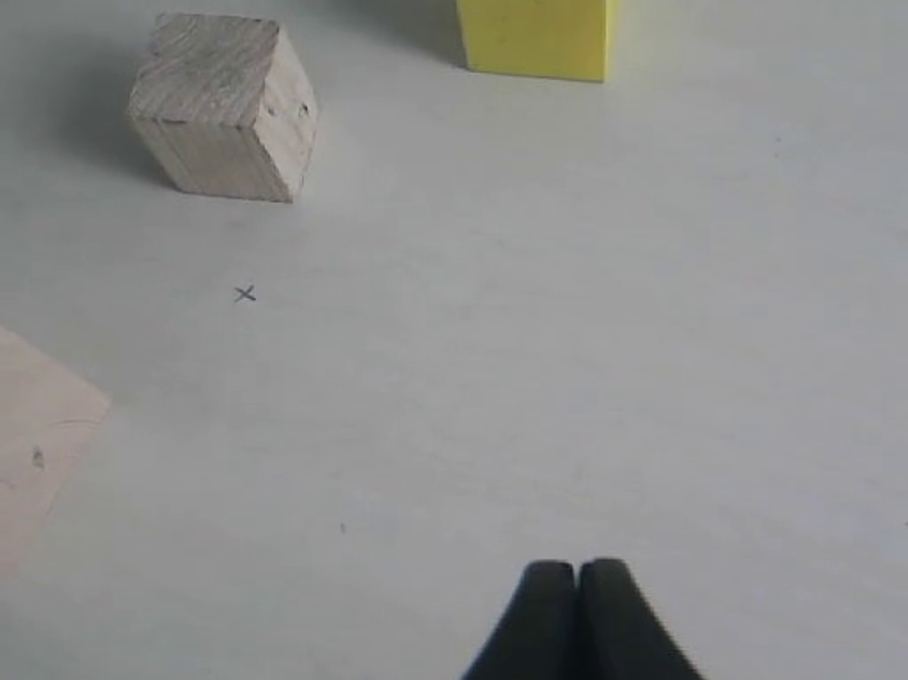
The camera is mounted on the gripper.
Toward the pale wooden block @ (54,412): must the yellow cube @ (539,34) shift left or right in the frame?
Answer:
left
Picture-wise, does getting the pale wooden block @ (54,412) to the smallest pale cube @ (223,102) require moving it down or up?
Answer:
up
For the yellow cube @ (539,34) to end up at the smallest pale cube @ (223,102), does it shift right or left?
Answer:
left
The pale wooden block @ (54,412) doesn't move. Which direction in the frame, up or down, does the yellow cube @ (539,34) have to travel to reach it?
Answer:
down
